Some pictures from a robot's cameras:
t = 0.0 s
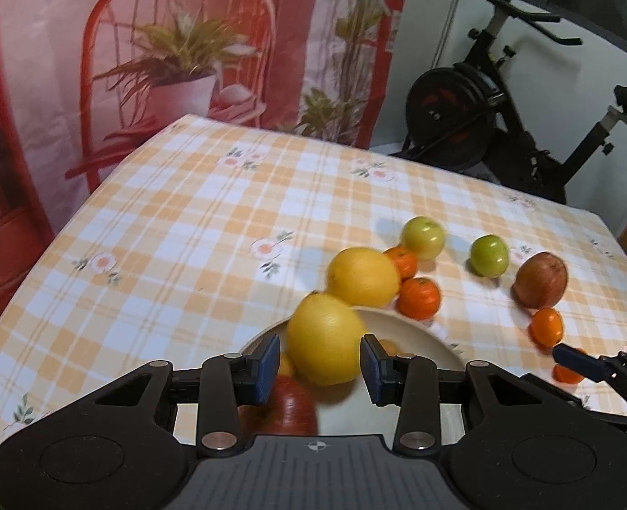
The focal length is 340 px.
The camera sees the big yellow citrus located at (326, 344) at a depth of 202 mm.
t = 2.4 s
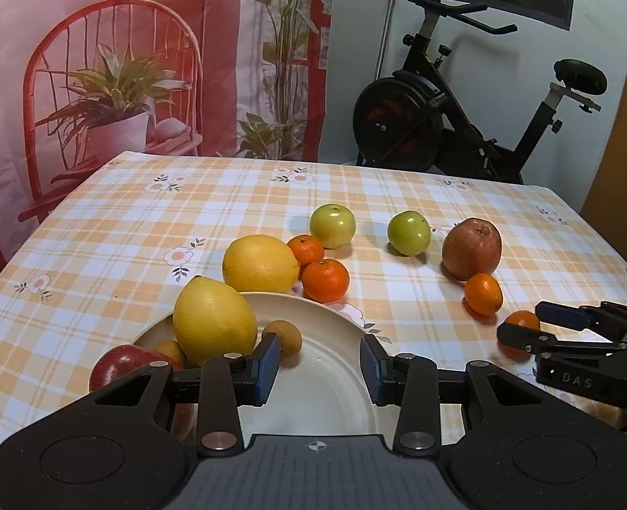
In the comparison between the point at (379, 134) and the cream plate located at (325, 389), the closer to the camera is the cream plate located at (325, 389).
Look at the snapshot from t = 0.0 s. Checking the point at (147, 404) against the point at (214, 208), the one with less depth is the point at (147, 404).
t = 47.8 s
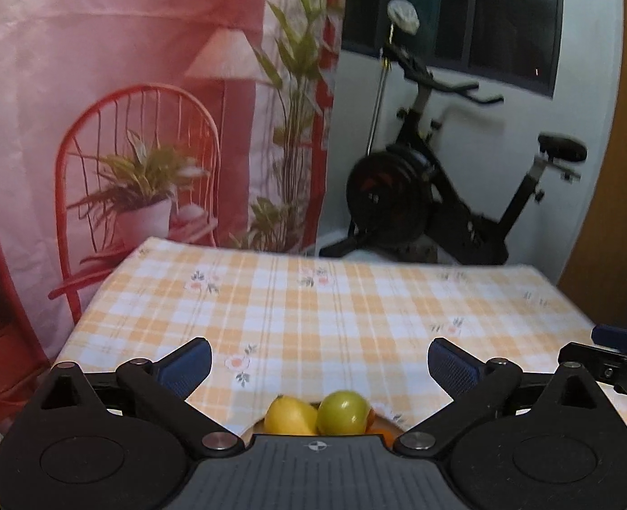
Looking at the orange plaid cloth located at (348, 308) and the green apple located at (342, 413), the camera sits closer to the green apple.
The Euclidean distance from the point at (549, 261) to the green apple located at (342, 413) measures 1492 mm.
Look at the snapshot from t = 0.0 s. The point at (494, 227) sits 425 mm from the camera.
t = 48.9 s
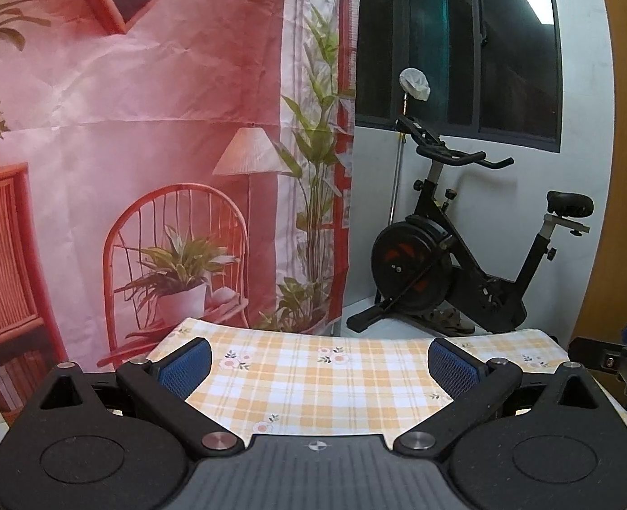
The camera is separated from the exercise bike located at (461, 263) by 1410 mm.
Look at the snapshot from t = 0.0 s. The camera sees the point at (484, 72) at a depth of 1093 mm.
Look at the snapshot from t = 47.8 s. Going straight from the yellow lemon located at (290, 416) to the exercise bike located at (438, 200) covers 1357 mm.
